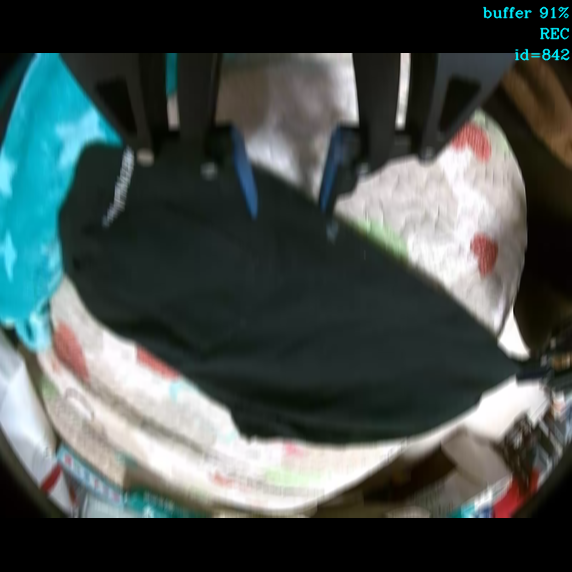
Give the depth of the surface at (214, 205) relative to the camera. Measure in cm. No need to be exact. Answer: It's roughly 12 cm from the lens.
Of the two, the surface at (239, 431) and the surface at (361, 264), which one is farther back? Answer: I'd go with the surface at (239, 431).
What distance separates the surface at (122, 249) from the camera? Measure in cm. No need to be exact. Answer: It's about 12 cm away.
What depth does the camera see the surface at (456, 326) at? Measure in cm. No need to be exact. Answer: 13 cm, roughly.
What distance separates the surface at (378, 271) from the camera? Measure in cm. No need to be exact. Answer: The camera is 12 cm from the surface at (378, 271).
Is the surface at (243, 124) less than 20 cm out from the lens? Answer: Yes
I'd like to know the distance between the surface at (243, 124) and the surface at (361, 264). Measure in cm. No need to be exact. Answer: I get 12 cm.
